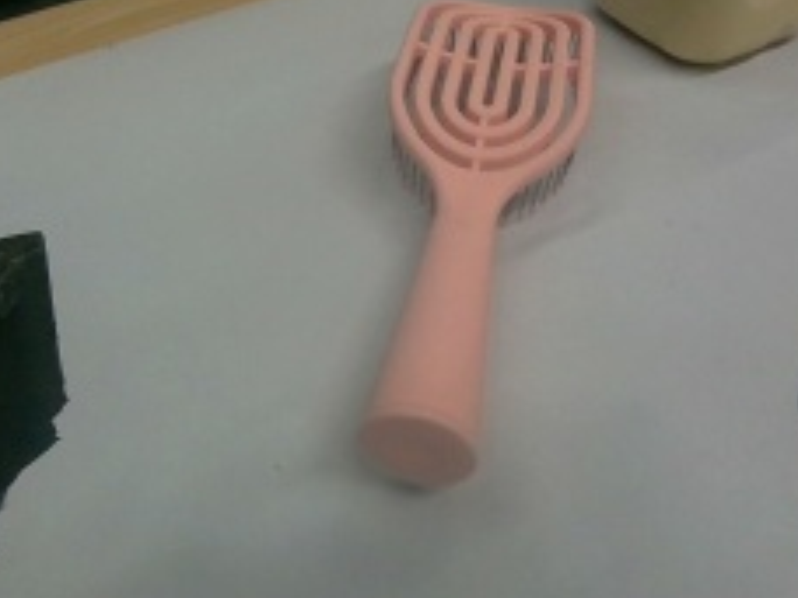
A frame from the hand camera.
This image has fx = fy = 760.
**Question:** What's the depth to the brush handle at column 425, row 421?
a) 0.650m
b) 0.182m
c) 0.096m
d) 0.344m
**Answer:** b

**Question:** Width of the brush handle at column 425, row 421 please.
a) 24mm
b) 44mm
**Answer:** a

